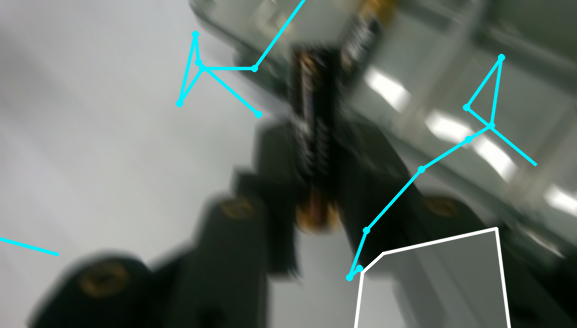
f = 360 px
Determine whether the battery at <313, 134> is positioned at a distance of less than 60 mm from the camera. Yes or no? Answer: no
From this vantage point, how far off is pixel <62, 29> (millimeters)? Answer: 239
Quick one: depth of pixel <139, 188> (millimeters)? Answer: 200
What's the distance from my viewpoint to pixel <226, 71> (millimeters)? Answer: 191
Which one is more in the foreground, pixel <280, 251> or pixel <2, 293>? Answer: pixel <280, 251>
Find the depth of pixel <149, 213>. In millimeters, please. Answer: 196
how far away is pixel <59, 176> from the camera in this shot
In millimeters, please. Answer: 222
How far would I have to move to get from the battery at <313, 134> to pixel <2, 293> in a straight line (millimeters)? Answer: 244
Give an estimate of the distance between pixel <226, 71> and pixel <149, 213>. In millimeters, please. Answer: 87
